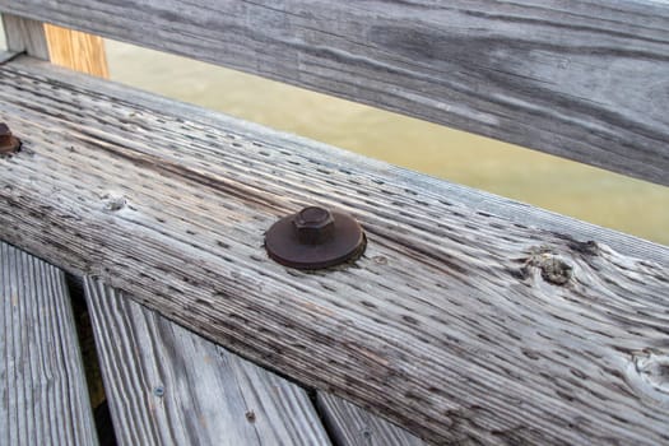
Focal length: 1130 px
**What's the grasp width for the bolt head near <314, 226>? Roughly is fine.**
~28 mm.

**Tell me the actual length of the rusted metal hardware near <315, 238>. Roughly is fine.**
~70 mm.

